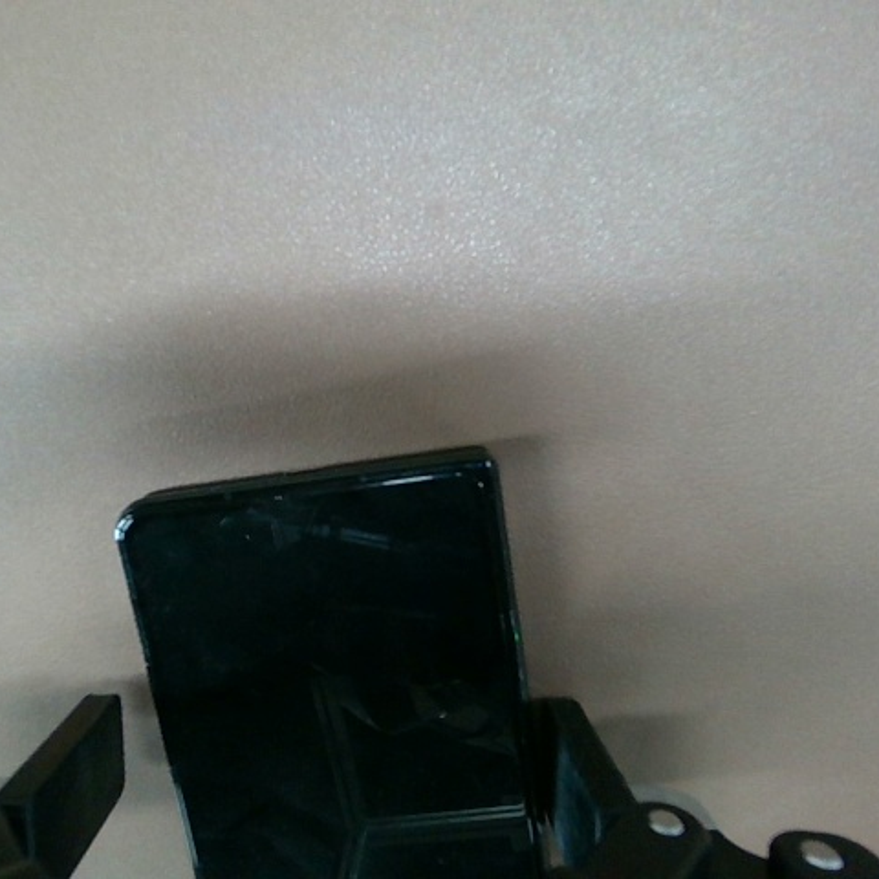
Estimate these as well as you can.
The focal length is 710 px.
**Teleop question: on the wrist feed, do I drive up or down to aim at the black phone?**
up

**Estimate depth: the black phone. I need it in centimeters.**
12.9

